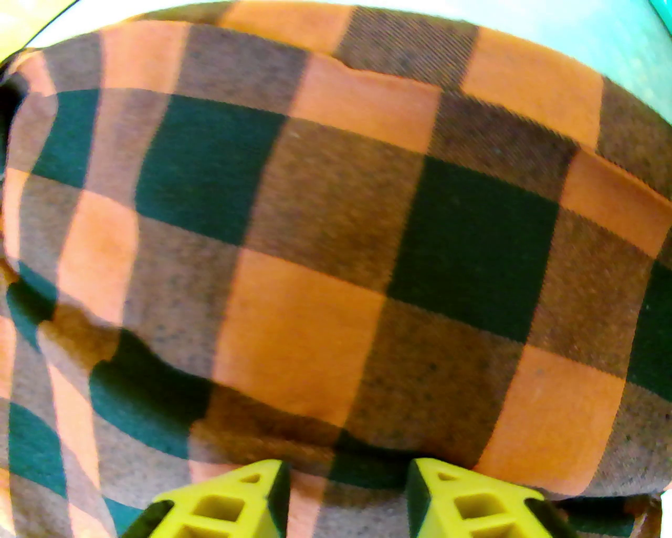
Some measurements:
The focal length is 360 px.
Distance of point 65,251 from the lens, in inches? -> Approx. 4.0 inches
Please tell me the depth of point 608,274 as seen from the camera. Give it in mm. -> Approx. 77 millimeters
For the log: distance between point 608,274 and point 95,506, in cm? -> Approx. 20.9 centimeters
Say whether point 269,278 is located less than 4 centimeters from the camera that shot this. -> No
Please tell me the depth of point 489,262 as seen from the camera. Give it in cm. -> Approx. 8.4 centimeters
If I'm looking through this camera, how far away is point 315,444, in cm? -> Approx. 9.2 centimeters
